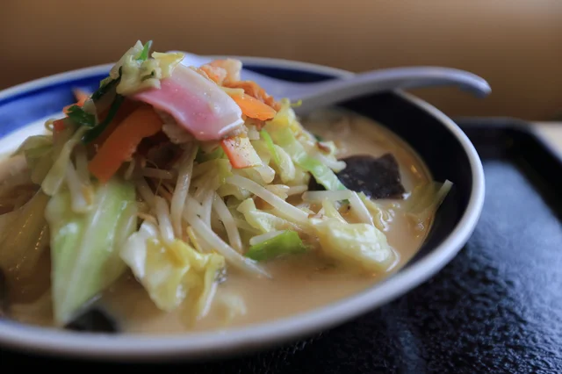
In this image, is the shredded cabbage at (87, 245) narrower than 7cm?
Yes.
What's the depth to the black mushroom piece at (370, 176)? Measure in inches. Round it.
Roughly 12in.
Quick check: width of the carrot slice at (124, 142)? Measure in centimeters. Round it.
Roughly 1cm.
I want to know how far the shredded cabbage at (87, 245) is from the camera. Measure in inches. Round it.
Roughly 9in.
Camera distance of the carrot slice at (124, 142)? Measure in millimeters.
Roughly 246mm.
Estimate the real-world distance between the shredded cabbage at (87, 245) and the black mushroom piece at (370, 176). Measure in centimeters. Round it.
Roughly 14cm.
